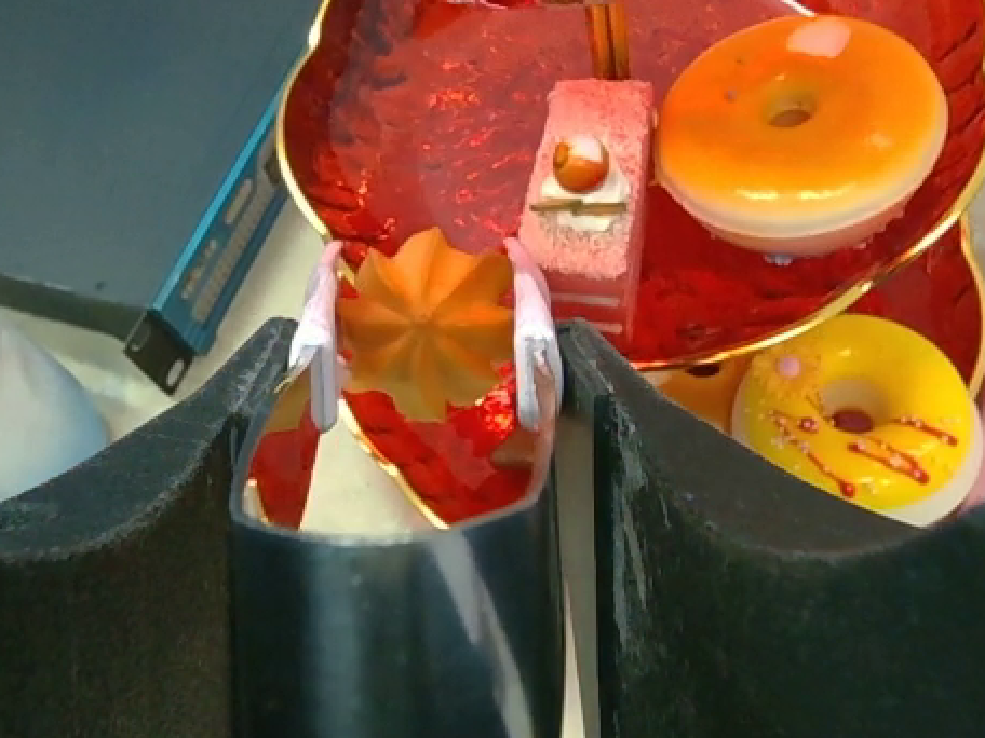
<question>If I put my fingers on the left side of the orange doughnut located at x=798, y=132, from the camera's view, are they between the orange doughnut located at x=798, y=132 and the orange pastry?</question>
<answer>Yes</answer>
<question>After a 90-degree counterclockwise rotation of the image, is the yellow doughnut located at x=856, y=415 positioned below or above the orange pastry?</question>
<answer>Above</answer>
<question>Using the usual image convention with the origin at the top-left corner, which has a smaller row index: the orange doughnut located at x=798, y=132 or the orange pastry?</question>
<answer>The orange doughnut</answer>
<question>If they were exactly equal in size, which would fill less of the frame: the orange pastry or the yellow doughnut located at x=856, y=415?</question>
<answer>The yellow doughnut</answer>
